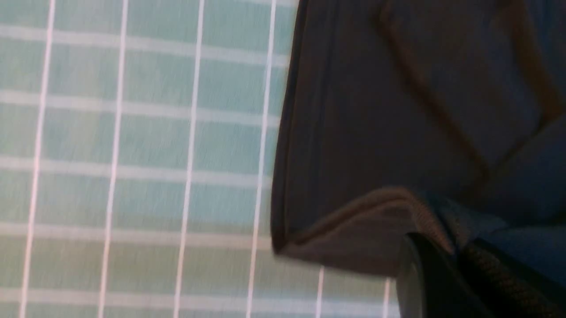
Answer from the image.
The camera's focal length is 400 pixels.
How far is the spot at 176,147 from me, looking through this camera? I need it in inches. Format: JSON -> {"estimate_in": 10.5}
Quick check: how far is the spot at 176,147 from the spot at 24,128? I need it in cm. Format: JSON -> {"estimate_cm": 9.5}
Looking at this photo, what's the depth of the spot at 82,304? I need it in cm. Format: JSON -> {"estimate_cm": 26.1}
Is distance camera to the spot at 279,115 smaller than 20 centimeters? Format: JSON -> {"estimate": false}
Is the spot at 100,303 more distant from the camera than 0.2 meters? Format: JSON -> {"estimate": true}
